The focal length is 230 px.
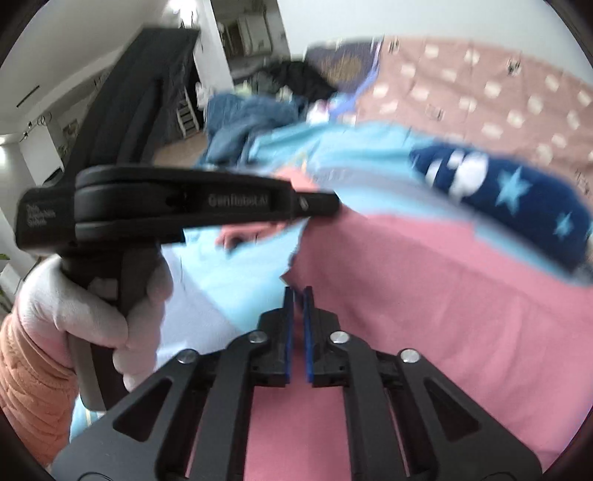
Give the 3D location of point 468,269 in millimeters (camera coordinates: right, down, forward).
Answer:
(162, 33, 170)

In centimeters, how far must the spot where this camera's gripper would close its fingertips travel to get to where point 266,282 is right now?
10.5

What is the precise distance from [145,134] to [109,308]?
0.253ft

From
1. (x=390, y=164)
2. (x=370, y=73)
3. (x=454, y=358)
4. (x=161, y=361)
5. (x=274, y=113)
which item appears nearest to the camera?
(x=454, y=358)

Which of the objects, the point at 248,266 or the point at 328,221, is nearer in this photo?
the point at 328,221

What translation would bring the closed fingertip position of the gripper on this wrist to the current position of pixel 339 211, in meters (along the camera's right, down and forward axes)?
(0.031, -0.054, 0.040)

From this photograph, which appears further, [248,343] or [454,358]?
[454,358]

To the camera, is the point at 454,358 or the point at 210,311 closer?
the point at 454,358

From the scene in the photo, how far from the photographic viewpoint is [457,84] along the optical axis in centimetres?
57.8

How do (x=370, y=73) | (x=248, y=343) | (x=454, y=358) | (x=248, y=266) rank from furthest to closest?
(x=370, y=73)
(x=248, y=266)
(x=454, y=358)
(x=248, y=343)

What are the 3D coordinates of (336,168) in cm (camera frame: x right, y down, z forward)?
(8.8, -14.8, 48.9)

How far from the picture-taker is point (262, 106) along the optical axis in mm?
743

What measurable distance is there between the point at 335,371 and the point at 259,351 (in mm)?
29

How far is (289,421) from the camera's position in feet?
0.37

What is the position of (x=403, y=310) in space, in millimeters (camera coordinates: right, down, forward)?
(82, 59, 156)

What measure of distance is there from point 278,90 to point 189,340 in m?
1.12

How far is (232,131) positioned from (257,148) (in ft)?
0.39

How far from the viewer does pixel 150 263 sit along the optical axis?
0.293 feet

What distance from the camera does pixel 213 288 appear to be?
0.26 m

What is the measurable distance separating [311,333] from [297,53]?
1.87 metres

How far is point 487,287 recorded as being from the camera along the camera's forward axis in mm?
150

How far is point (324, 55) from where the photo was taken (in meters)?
1.01

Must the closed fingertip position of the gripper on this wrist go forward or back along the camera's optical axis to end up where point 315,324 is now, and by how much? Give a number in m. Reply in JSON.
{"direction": "back", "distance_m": 0.035}

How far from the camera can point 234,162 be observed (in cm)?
75.7

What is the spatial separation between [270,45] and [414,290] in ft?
13.43

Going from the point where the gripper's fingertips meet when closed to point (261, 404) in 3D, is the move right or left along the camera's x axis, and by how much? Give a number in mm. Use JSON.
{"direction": "left", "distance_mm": 26}

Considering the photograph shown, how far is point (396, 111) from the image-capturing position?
2.121 ft
